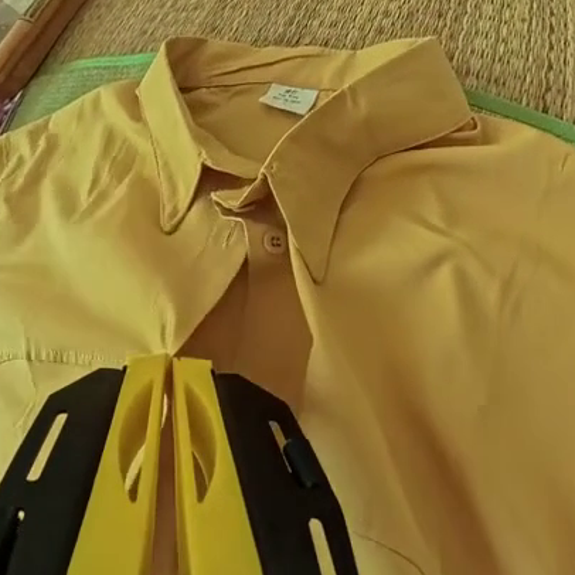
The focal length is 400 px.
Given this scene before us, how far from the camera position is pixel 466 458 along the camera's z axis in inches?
7.04

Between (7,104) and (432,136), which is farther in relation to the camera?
(7,104)

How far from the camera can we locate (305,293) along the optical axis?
20.7 cm

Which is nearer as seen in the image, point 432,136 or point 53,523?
point 53,523

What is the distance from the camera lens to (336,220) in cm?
23.7

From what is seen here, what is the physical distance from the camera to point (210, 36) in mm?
347

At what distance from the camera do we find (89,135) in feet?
1.087

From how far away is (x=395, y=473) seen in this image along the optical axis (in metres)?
0.165

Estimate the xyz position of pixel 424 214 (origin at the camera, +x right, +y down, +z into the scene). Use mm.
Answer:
(78, -42, 227)

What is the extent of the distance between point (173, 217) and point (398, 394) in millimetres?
175

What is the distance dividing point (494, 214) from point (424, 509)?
0.518 feet

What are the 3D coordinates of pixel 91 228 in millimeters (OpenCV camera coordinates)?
(-144, -49, 276)

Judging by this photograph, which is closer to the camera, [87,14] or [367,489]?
[367,489]

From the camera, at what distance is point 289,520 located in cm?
6.8

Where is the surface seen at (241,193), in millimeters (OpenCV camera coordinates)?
(-25, -56, 236)

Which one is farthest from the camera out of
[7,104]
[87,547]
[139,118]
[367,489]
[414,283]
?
[7,104]

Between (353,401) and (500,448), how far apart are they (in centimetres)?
8.1

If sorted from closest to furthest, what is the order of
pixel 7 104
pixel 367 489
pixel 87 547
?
pixel 87 547 < pixel 367 489 < pixel 7 104

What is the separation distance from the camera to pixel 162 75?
26.9cm

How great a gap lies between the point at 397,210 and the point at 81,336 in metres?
0.223

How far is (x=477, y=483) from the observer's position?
173 millimetres

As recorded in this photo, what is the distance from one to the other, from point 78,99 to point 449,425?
0.409m

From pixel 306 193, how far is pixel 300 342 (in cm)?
8.2
